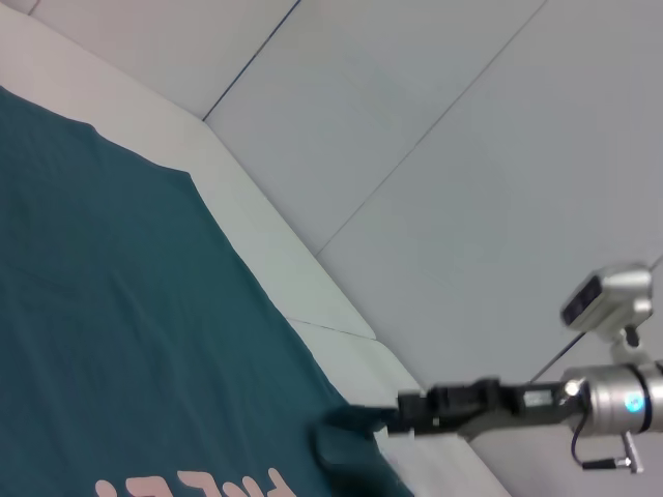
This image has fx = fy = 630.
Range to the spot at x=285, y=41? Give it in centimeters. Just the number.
112.5
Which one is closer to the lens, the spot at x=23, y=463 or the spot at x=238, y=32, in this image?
spot at x=23, y=463
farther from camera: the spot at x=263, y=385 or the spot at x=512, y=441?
spot at x=512, y=441
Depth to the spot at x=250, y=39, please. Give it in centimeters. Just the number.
113.3
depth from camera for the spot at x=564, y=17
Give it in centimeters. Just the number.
87.7
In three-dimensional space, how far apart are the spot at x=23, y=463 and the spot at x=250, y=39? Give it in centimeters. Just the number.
96.0
